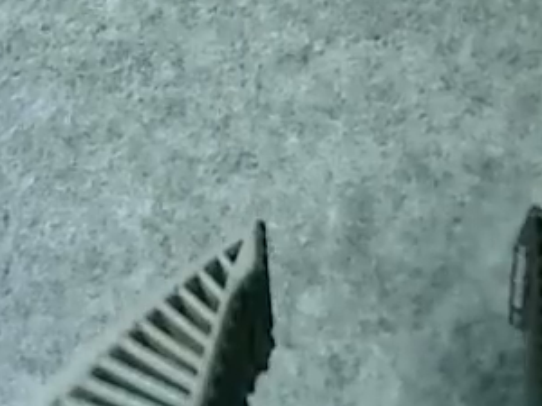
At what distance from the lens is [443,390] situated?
0.476 ft

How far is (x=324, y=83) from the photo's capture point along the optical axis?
17.1 centimetres

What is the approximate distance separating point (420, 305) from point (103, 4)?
0.112 metres

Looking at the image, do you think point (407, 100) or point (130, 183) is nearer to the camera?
point (407, 100)

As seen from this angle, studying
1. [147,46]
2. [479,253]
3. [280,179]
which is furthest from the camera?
[147,46]

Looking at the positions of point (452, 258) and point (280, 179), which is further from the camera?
point (280, 179)

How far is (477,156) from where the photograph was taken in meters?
0.150

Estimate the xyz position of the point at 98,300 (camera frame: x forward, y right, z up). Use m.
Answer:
(0.185, -0.037, -0.021)

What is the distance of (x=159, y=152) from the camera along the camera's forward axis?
0.187 m

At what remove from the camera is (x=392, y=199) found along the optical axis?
158mm

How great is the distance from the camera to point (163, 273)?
178 millimetres

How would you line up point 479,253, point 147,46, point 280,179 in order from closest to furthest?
point 479,253
point 280,179
point 147,46

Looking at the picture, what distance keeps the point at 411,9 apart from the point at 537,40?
0.028 m

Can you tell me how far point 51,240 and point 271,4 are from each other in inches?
2.91

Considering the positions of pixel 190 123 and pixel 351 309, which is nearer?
pixel 351 309

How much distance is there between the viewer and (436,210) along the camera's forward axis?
0.153 m

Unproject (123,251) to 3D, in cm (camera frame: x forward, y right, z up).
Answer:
(18.5, -3.2, -1.0)

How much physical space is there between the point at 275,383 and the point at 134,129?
2.70 inches

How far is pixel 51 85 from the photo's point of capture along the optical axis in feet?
0.679

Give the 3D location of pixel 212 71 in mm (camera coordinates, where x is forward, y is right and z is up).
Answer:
(186, -13, 30)

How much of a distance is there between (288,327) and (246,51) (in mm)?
62

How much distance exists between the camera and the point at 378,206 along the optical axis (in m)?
0.159
